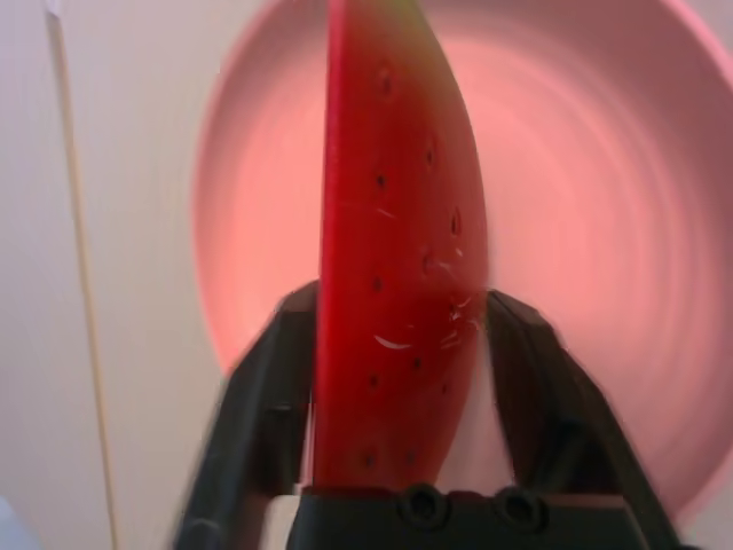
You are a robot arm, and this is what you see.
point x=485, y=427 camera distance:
148 millimeters
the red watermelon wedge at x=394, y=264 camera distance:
86 millimeters
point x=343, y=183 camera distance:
72 millimeters
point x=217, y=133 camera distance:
182 millimeters
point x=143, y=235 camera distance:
269 millimeters
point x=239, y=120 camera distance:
177 millimeters
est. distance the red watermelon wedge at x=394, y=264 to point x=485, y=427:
87 millimeters
